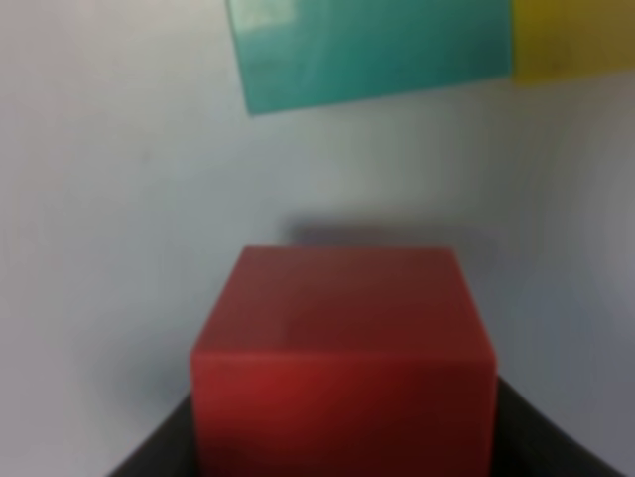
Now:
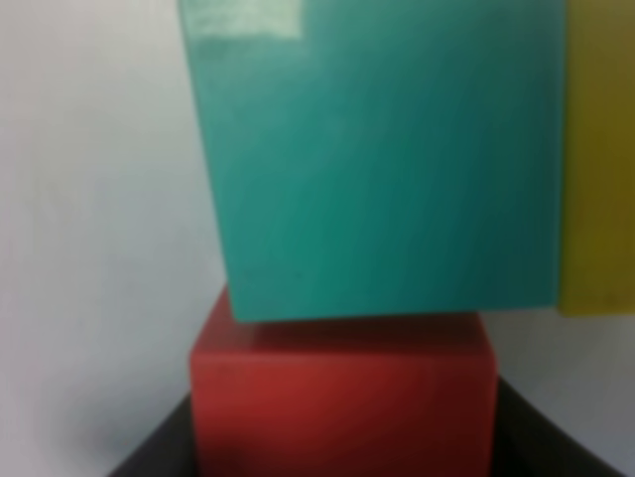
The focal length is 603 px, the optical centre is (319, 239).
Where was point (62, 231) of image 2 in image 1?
[85, 101]
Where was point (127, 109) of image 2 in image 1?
out of view
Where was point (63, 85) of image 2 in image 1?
out of view
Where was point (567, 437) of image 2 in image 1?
on the gripper
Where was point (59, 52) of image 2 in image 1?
out of view
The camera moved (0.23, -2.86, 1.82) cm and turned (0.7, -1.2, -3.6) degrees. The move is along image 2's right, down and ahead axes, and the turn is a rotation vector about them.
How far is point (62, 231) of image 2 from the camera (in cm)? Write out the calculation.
Same point in image 1: (85, 101)
Lens distortion: small
Without the rotation = (85, 101) rotated by (-0.7, 1.2, 3.6) degrees = (109, 96)
Shift in y = 96 - 231 = -135 px
Pixels from centre = 96 - 239 = -143 px
Depth = (focal length * move down - pixels from centre * move ahead) / shift = (603 * (-2.86) - (-143) * 1.82) / (-135) = (-1724.58 - (-260.26)) / (-135) = -1464.32 / (-135) = 10.8 cm
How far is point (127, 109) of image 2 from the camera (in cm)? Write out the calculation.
Same point in image 1: out of view, so can't triangulate
Estimated depth ~ 10.3 cm
